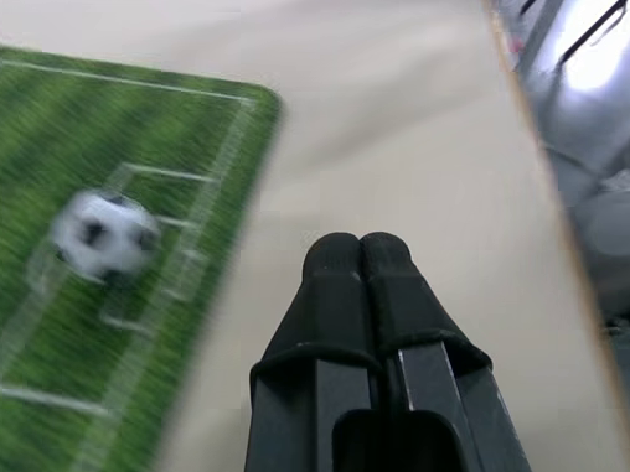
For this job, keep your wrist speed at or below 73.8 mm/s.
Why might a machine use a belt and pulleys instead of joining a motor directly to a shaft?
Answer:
A belt and pulleys can carry power to a shaft some way off and change its speed or torque.
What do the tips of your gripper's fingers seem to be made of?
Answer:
Rubber or plastic
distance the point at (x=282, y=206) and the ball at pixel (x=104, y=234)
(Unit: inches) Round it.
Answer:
2 in.
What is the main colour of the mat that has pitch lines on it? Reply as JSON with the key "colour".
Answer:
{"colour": "green"}
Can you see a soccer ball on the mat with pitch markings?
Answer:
Yes, there is one.
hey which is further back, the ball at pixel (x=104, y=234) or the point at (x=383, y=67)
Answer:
The point at (x=383, y=67).
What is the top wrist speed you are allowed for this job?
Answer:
My wrist speed must not go above 73.8 mm/s.
